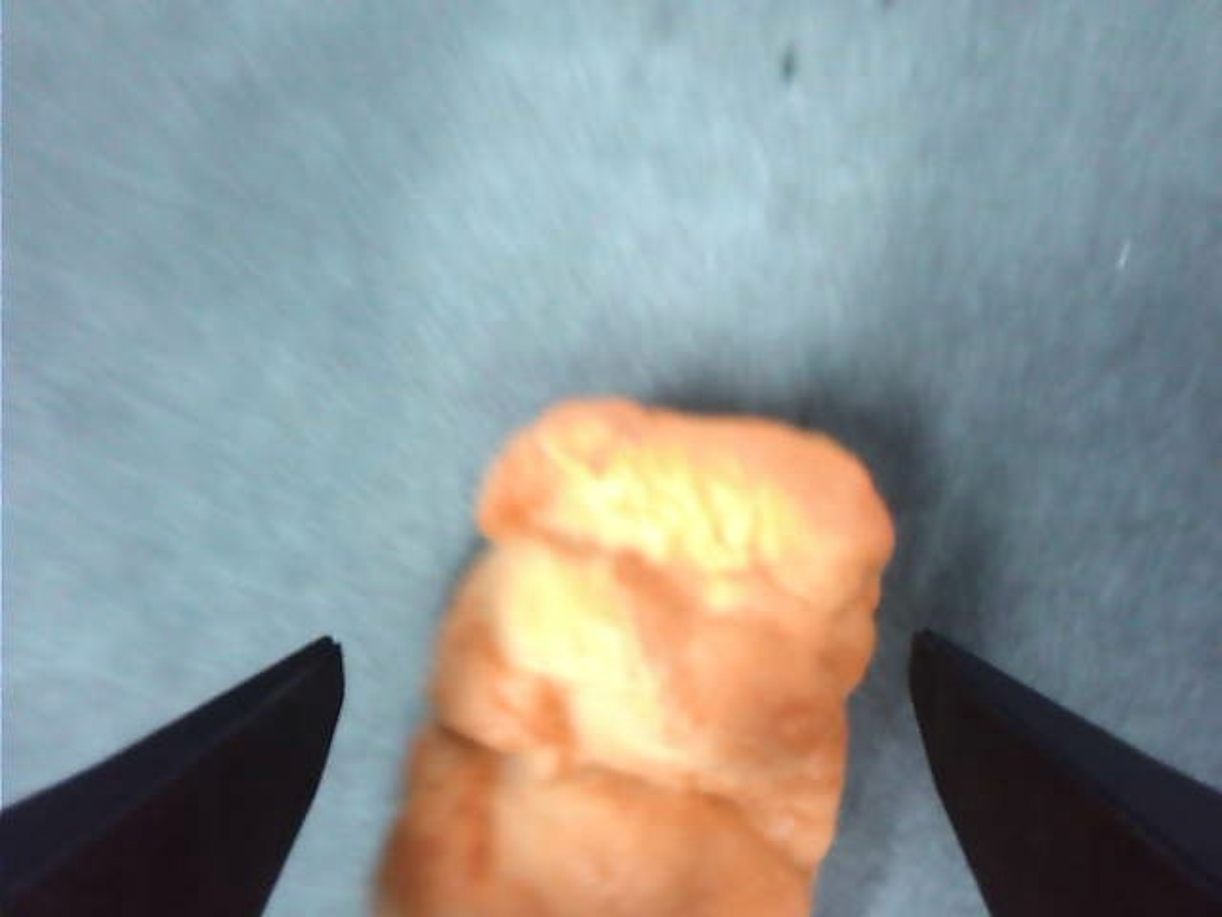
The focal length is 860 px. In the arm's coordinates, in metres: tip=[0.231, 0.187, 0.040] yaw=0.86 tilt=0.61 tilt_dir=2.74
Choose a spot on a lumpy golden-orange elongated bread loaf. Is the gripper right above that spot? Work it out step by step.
Lumpy golden-orange elongated bread loaf: at (659, 669)
Spot straight below the gripper: (633, 662)
Offset right in the picture ≈ 0.006 m
Offset up in the picture ≈ 0.000 m
Picture right, in the arm's axes = (cos(yaw), sin(yaw)) = (cos(0.86), sin(0.86)) = (0.652, 0.758)
Picture up, in the arm's axes = (-sin(yaw), cos(yaw)) = (-0.758, 0.652)
Move = offset right × picture right + offset up × picture up = 0.006 × (0.652, 0.758) + 0.000 × (-0.758, 0.652) = (0.004, 0.005) m
New position = tip + move = (0.231, 0.187) + (0.004, 0.005) = (0.235, 0.192) m
Length of the move = √(0.004² + 0.005²) = 0.006 m
Lined up (within 0.02 m)? 0.006 < 0.02, so yes
